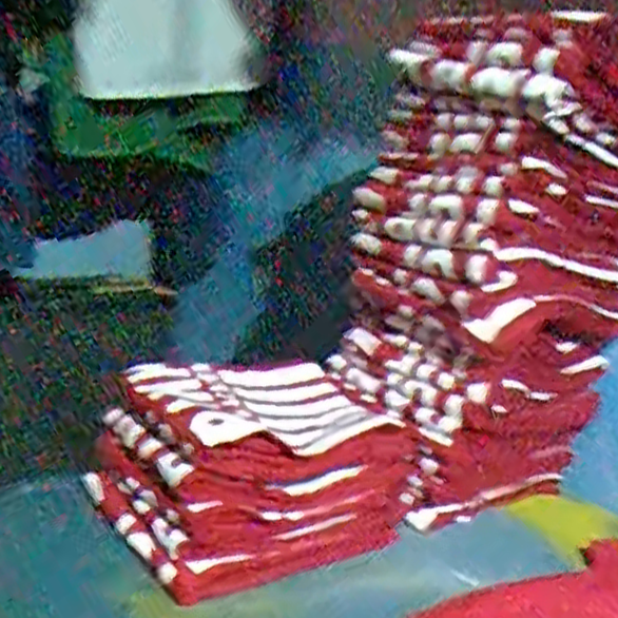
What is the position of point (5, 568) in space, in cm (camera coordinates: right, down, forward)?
(-23.1, 19.9, 61.5)

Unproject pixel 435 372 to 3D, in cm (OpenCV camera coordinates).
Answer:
(13.6, 6.9, 86.4)

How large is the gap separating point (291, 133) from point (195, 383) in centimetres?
34.7

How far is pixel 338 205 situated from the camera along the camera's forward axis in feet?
3.577

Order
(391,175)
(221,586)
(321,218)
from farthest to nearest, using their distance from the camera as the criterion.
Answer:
(321,218), (391,175), (221,586)

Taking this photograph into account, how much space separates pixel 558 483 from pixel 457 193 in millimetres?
396

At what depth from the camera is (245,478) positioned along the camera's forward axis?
28.99 inches

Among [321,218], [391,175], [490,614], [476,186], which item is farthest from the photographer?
[321,218]

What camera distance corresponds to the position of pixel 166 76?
143.9 cm

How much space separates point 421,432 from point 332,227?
1.245 feet

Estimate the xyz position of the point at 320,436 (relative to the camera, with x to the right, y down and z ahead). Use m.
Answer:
(0.011, 0.125, 0.789)

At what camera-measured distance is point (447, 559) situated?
80.9 cm

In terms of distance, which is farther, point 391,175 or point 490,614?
point 391,175

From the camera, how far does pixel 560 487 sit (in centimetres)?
96.6

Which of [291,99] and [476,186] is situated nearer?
[476,186]

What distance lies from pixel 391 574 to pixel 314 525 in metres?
0.087

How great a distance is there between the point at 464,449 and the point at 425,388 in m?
0.078

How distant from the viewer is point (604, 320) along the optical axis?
0.912 meters

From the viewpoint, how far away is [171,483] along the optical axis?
0.722 m

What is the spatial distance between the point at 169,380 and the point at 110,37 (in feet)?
2.106

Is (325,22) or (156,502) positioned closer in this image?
(156,502)

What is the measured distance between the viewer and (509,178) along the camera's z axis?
0.766m

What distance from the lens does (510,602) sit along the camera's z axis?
25.03 inches
